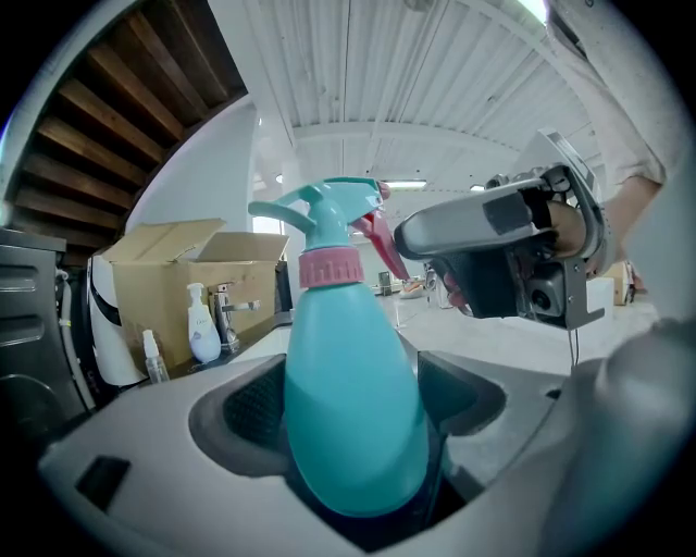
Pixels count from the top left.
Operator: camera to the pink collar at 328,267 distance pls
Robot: 0.095 metres.
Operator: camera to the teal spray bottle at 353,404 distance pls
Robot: 0.070 metres.
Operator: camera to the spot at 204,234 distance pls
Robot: 0.380 metres.
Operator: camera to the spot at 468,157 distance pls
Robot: 2.163 metres.
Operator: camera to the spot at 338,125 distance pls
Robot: 1.567 metres.
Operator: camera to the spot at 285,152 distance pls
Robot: 1.655 metres.
